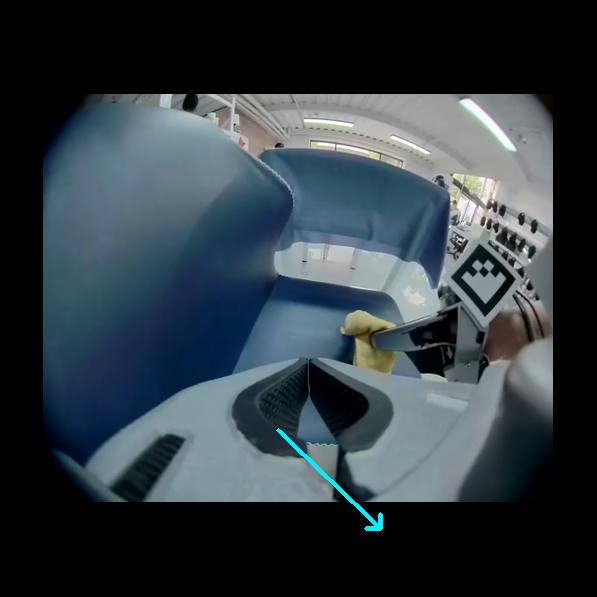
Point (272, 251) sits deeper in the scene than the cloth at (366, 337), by 14.4 centimeters.
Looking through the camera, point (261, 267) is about 29.1 centimeters away.
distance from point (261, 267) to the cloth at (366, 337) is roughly 25.1 centimeters
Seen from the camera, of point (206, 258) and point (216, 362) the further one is point (216, 362).
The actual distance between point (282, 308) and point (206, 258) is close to 19.8 centimeters.
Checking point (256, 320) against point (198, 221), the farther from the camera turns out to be point (256, 320).
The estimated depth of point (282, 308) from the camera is 31.3 centimeters.
